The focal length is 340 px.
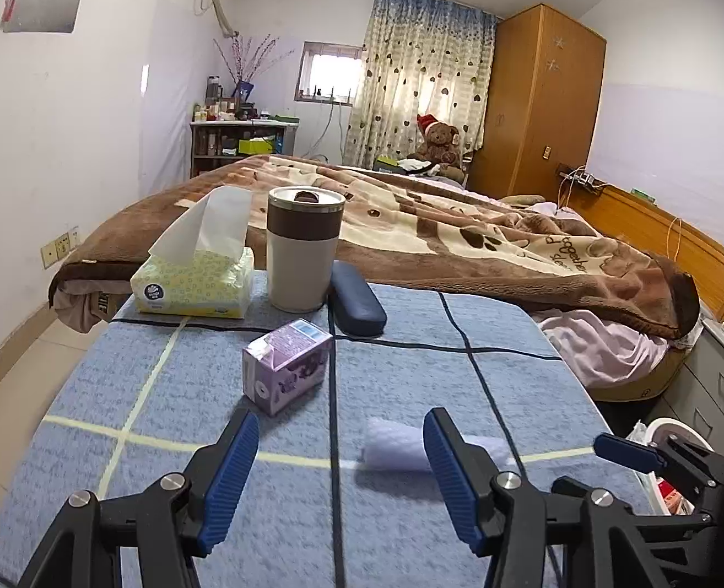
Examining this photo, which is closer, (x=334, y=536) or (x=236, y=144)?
(x=334, y=536)

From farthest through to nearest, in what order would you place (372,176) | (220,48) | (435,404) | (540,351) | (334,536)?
(220,48), (372,176), (540,351), (435,404), (334,536)

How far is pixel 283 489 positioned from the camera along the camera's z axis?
0.196m

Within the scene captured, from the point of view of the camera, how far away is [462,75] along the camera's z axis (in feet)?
7.135

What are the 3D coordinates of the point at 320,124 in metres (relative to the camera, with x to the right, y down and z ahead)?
(-0.306, -1.339, 2.411)

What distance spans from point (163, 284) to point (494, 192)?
224.8cm

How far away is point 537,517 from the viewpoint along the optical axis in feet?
0.190

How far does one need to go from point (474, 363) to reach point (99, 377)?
0.388 metres

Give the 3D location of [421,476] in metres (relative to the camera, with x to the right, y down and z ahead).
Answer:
(0.046, 0.135, 0.224)

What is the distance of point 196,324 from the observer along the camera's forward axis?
33.1 cm

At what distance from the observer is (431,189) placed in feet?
5.200

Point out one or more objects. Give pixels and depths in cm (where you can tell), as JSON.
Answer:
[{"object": "navy glasses case", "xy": [356, 298]}, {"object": "yellow tissue pack", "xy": [193, 287], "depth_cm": 32.5}]

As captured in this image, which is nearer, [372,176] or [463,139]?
[372,176]

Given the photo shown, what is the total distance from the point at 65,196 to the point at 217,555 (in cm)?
147.3

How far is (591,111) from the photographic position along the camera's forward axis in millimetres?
1635

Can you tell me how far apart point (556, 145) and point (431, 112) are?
1.016m

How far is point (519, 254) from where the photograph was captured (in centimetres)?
94.2

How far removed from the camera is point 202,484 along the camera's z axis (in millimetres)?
69
